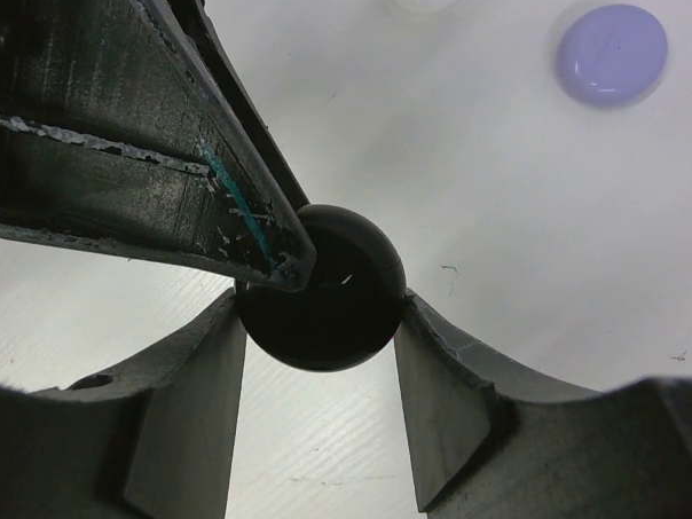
Query: How far should the end effector advance along its axis to be level with the pale lilac round puck near x=611, y=55? No need to be exact. Spell it out.
Result: thirteen centimetres
Query: If I wanted my jaws lined up with the pale lilac round puck near x=611, y=55, how far would I slide sideways? No need to be exact. Spell it out.
Result: right: fourteen centimetres
